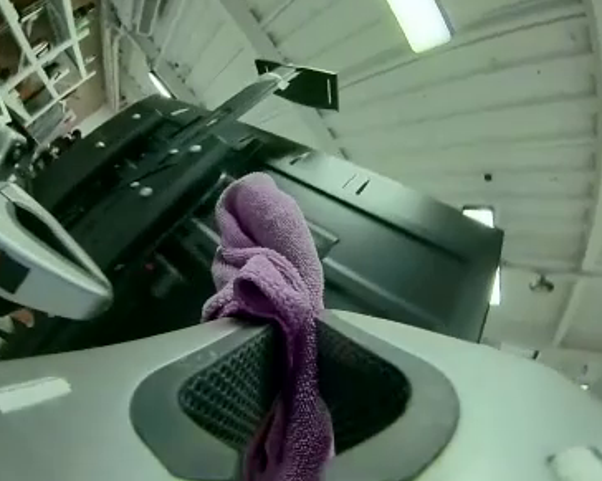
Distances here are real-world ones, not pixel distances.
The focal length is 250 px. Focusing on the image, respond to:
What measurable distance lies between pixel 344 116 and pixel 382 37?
0.749m

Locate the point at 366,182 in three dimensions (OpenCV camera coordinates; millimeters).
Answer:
(129, -110, 472)

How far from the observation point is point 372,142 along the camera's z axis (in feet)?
6.297

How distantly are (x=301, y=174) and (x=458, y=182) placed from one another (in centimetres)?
175.2

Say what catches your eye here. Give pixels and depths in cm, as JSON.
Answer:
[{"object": "cloth", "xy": [275, 301], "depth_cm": 10.3}]

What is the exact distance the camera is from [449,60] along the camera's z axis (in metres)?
1.041

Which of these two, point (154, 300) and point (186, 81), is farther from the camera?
point (186, 81)

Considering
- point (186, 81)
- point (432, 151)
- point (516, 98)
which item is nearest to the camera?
point (516, 98)

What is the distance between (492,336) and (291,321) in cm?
391.1

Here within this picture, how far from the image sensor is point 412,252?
37.7 cm

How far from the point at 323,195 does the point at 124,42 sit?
420.6 cm

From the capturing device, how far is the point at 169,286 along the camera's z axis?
350 mm

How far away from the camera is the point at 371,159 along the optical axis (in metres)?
2.091

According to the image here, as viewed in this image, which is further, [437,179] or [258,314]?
[437,179]

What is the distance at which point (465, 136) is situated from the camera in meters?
1.374

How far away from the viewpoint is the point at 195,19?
5.609 ft

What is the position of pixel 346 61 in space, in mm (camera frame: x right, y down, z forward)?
(322, -1207, 1416)

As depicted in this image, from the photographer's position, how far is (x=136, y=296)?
33.3 cm
